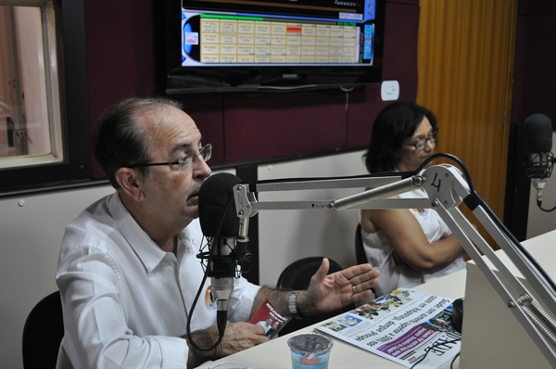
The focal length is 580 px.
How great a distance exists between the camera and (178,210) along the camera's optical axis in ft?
5.27

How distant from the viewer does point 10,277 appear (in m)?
2.11

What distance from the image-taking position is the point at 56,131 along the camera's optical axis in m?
2.22

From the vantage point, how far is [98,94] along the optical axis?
2283 millimetres

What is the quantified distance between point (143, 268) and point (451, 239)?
141cm

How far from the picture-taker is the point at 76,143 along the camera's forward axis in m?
2.23

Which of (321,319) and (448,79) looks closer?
(321,319)

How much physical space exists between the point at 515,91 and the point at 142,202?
3.60 meters

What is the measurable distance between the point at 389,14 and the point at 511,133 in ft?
5.39

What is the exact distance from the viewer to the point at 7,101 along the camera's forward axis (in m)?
2.12

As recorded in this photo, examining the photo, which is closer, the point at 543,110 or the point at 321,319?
the point at 321,319

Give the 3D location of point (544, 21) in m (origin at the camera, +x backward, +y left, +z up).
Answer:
(-4.23, -1.95, 1.19)

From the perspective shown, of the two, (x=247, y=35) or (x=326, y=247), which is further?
(x=326, y=247)

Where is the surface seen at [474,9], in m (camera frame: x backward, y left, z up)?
(-3.85, -1.31, 1.16)

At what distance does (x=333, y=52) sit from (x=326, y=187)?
2.25m

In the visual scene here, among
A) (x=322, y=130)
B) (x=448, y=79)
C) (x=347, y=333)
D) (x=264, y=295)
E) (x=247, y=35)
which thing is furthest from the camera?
(x=448, y=79)

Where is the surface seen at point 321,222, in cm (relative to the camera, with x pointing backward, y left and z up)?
(-317, -24, -21)

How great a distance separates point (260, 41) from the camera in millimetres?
2689

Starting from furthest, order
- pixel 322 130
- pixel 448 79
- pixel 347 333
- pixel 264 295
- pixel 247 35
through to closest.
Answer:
pixel 448 79
pixel 322 130
pixel 247 35
pixel 264 295
pixel 347 333

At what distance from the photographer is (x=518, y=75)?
4.37 m

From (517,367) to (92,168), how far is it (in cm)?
170

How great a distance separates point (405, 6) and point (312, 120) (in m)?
0.98

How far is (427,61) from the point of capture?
3.65 metres
